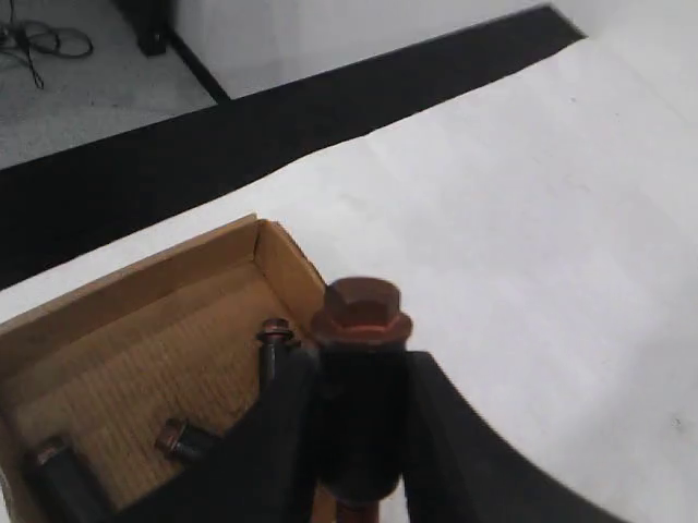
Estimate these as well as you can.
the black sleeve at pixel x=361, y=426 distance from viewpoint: 102 millimeters.
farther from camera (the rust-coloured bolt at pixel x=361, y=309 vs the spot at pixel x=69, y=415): The spot at pixel x=69, y=415.
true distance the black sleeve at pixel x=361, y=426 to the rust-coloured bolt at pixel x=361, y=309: 22 millimeters.
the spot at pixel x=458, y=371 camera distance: 328 millimeters.
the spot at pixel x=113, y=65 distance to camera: 1282 millimeters.
